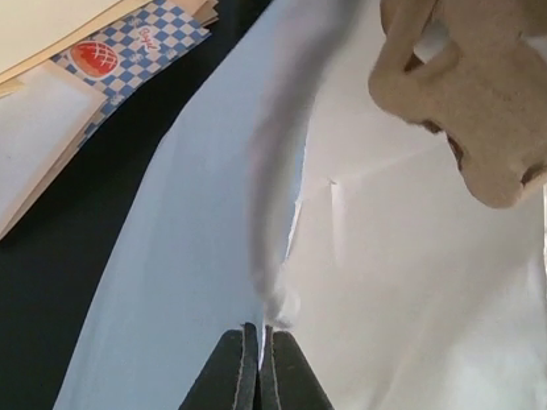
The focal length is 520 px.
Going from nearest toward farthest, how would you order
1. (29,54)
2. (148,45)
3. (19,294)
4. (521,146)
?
(521,146) → (19,294) → (29,54) → (148,45)

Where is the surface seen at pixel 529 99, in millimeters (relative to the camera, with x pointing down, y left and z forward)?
(-29, -70, 143)

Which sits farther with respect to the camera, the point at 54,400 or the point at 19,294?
the point at 19,294

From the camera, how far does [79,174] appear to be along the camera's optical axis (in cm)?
44.5

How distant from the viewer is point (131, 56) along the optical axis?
464 millimetres

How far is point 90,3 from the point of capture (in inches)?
17.85

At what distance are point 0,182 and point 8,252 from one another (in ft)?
0.188

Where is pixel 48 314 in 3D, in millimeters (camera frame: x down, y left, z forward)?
(81, 168, 381)

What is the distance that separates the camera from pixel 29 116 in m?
0.421

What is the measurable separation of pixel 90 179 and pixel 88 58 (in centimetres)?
11.3

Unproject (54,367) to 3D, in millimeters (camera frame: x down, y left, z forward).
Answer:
(114, 154, 362)

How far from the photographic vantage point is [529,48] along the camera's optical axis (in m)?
0.135

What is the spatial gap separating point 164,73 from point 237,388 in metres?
0.477

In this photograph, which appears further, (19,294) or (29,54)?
(29,54)

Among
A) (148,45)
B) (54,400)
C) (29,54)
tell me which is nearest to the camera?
(54,400)

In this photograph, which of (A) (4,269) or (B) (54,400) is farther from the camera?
(A) (4,269)

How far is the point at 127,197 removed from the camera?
0.435 meters

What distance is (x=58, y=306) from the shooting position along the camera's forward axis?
0.384 metres

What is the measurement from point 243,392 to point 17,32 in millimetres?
452

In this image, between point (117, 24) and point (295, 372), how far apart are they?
1.586 feet

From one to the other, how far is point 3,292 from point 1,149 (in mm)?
117

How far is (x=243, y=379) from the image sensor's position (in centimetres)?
7.3

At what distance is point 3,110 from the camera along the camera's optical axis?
424 mm
